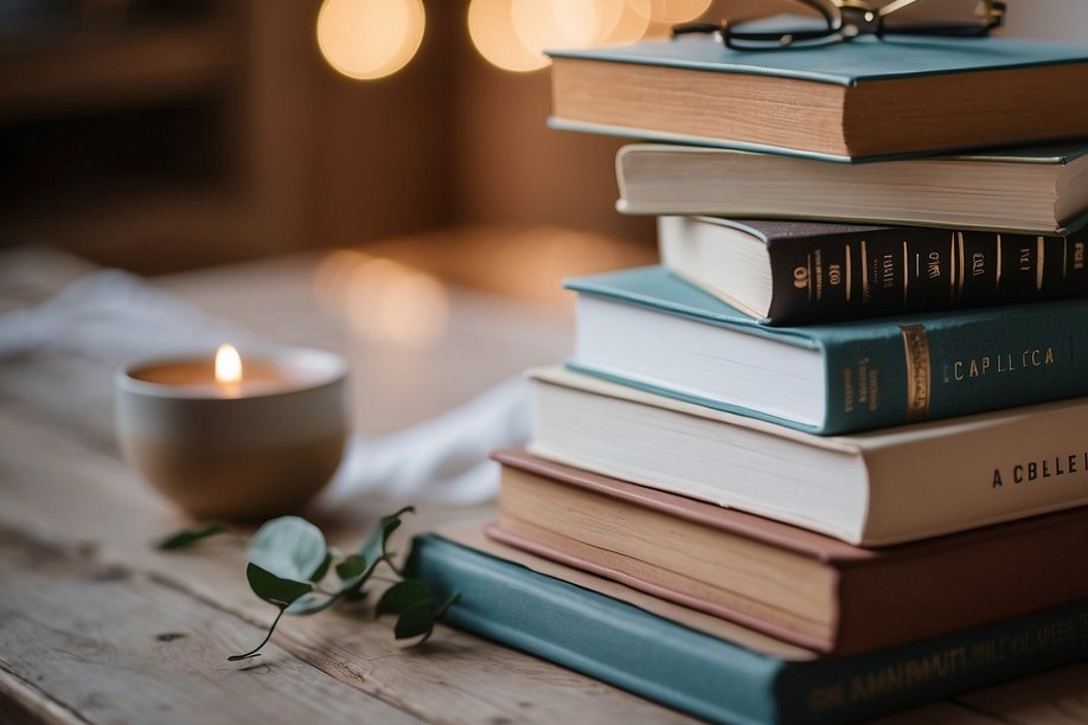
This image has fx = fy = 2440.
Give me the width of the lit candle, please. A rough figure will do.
Close to 80 mm.
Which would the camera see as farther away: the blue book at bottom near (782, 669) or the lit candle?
The lit candle is further away.
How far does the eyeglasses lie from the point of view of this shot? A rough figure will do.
Around 783 mm.
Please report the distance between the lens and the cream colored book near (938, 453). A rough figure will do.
It's 687 mm away.
